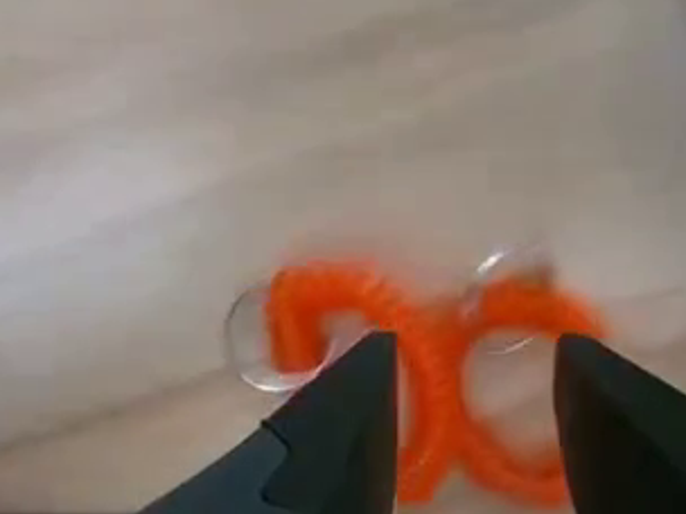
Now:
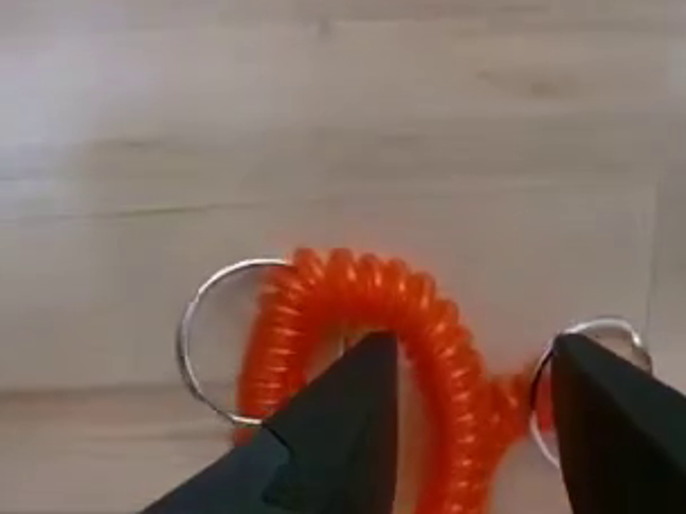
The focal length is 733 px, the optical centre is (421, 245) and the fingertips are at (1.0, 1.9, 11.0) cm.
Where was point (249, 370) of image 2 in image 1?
[273, 346]
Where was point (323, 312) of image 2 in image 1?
[317, 303]
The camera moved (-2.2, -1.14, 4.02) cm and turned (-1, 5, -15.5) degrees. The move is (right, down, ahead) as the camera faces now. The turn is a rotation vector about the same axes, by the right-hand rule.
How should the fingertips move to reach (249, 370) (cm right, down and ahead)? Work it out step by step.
Same point in image 1: (273, 346)
Lens distortion: small
With the camera's turn undone = (273, 346) rotated by (1, -5, 15.5) degrees = (186, 283)
Parallax in y = 283 - 370 = -87 px
Pixels from centre = 283 - 245 = 38 px
Depth = (focal length · move down - pixels from centre · move ahead) / parallax = (733 · (-1.14) - 38 · 4.02) / (-87) = (-835.62 - 152.76) / (-87) = -988.38 / (-87) = 11.4 cm
Right of the camera = (x - centre x) · depth / focal length = (249 - 421) · 11.4 / 733 = -2.7 cm
Down from the camera = (y - centre y) · depth / focal length = (370 - 245) · 11.4 / 733 = 1.9 cm
Offset = (right, down, depth) - fingertips = (-2.7, 1.9, 11.4) - (1.0, 1.9, 11.0) = (-3.7, 0.0, 0.4) cm
Is that point where the fingertips would close? maybe
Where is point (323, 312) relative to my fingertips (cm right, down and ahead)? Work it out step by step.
Same point in image 1: (317, 303)
Lens distortion: small
With the camera's turn undone = (317, 303) rotated by (1, -5, 15.5) degrees = (241, 252)
Parallax in x = 241 - 323 = -82 px
Pixels from centre = 241 - 421 = -180 px
Depth = (focal length · move right - pixels from centre · move ahead) / parallax = (733 · (-2.2) - (-180) · 4.02) / (-82) = (-1612.6 - (-723.6)) / (-82) = -889 / (-82) = 10.8 cm
Right of the camera = (x - centre x) · depth / focal length = (323 - 421) · 10.8 / 733 = -1.4 cm
Down from the camera = (y - centre y) · depth / focal length = (312 - 245) · 10.8 / 733 = 1.0 cm
Offset = (right, down, depth) - fingertips = (-1.4, 1.0, 10.8) - (1.0, 1.9, 11.0) = (-2.4, -0.9, -0.2) cm
Is that point where the fingertips would close? maybe
